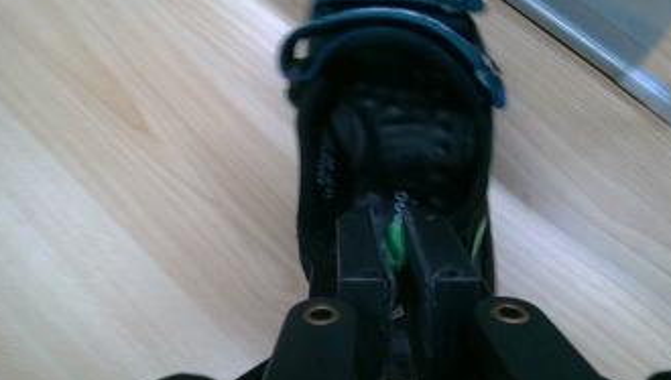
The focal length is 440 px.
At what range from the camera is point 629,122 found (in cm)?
21.8

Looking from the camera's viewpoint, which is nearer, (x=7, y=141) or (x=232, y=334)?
(x=232, y=334)

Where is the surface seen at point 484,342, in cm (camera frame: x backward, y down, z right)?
(-6.4, 2.3, 2.2)

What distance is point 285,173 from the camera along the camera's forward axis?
211 mm

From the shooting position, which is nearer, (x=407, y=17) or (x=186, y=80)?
(x=407, y=17)

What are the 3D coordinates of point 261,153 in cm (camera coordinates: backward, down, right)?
(-21.4, -1.7, -3.5)

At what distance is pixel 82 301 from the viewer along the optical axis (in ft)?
0.64

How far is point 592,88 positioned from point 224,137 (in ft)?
0.61

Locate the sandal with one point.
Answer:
(393, 129)

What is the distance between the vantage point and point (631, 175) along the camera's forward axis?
0.21 meters

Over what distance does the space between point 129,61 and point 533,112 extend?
205 mm

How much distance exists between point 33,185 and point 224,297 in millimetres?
105

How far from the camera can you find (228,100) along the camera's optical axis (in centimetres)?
22.2

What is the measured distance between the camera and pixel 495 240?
0.20 m

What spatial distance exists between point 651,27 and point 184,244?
0.26 metres

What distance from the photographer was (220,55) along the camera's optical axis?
0.23 m

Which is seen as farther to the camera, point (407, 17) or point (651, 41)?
point (651, 41)

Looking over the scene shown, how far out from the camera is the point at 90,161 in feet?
0.70
